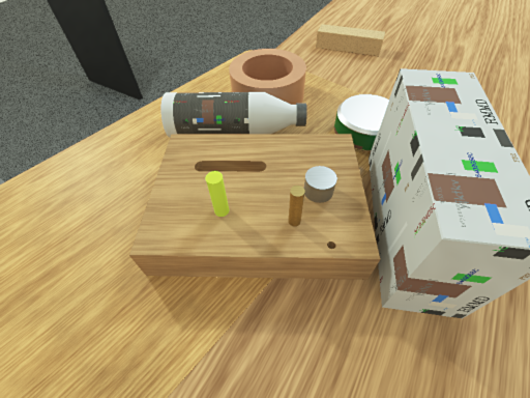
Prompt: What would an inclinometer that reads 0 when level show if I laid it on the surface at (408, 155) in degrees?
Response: 90

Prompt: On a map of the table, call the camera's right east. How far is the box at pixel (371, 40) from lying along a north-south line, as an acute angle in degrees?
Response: 68

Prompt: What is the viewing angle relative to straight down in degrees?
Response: 38

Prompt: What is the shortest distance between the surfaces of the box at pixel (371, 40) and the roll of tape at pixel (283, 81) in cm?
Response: 13

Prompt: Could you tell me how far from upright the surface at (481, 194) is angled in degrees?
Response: 90

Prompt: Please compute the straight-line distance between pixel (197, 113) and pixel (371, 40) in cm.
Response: 37

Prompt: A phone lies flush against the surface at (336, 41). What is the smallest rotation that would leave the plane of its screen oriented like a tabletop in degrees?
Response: 90

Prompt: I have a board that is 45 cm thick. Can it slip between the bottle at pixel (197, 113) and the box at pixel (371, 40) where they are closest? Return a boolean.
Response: false

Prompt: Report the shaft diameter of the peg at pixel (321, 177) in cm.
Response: 3

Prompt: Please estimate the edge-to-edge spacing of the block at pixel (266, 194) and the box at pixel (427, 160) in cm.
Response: 1

